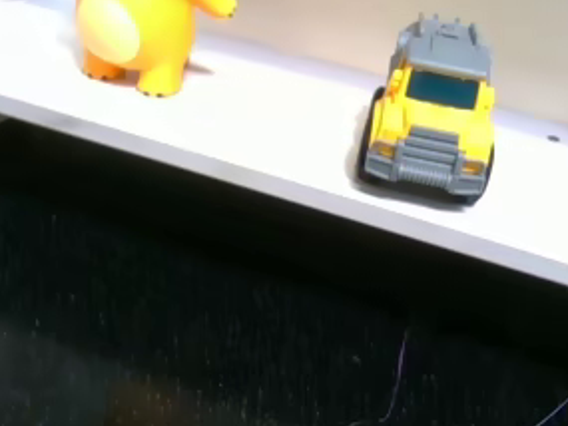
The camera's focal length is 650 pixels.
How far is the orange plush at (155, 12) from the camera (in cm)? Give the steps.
Physical size ≈ 8.5 cm
Endpoints: (78, 12), (234, 12)
Size in pixels = 234 − 78 = 156 px
Distance = focal length × physical size ÷ size in pixels = 650 × 8.5 ÷ 156 = 35.4 cm
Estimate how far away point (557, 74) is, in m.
0.434
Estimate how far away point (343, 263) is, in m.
0.430
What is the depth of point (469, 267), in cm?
44.8
